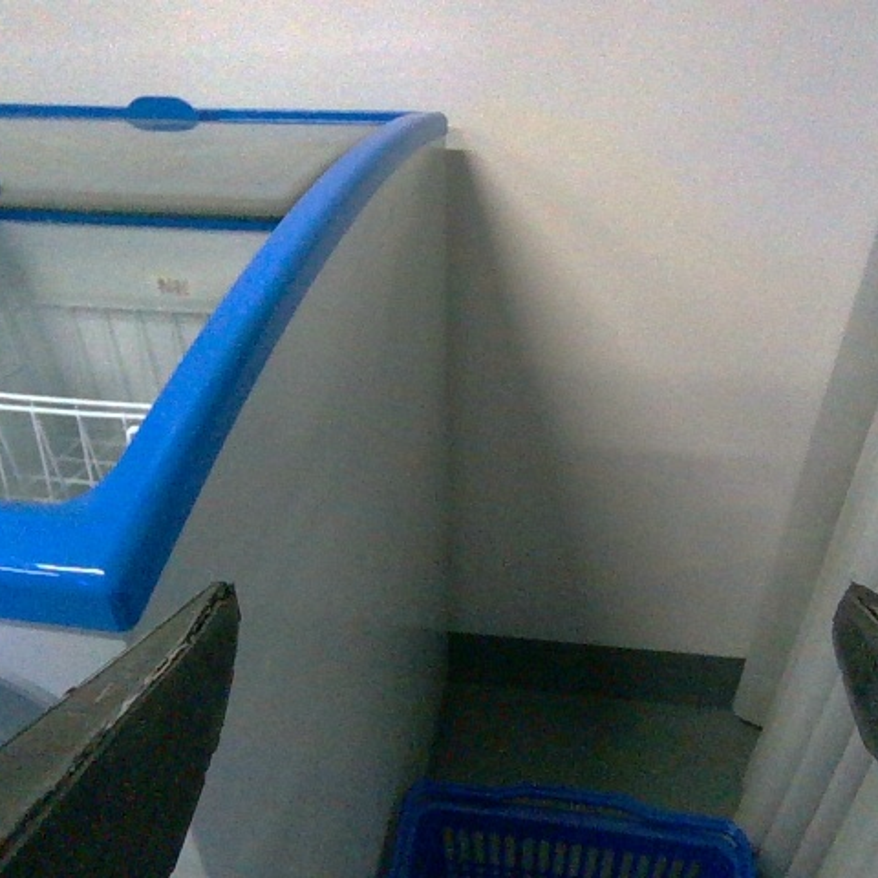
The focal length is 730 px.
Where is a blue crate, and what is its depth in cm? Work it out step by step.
Location: (460, 831)
Endpoints: (399, 829), (739, 829)
Apparent size = 739 − 399 = 340 px
Physical size ≈ 33.4 cm
Depth = focal length × physical size ÷ apparent size = 730 × 33.4 ÷ 340 = 71.7 cm
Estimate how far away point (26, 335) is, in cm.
76.4
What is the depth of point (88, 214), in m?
0.450
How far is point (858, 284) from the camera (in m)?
0.710
